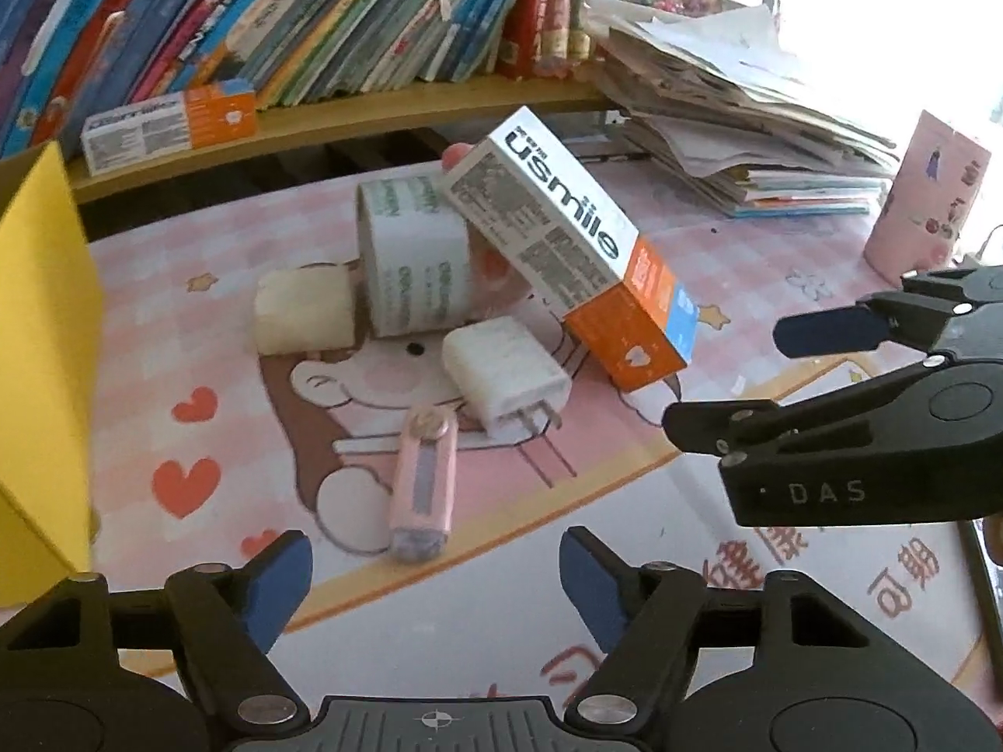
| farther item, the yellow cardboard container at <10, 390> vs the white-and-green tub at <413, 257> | white-and-green tub |
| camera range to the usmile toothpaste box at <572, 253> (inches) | 9.9 |
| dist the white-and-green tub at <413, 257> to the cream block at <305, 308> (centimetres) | 6.8 |
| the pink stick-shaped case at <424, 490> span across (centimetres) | 2.6 |
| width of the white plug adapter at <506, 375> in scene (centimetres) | 4.6 |
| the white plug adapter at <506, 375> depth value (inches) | 10.3 |
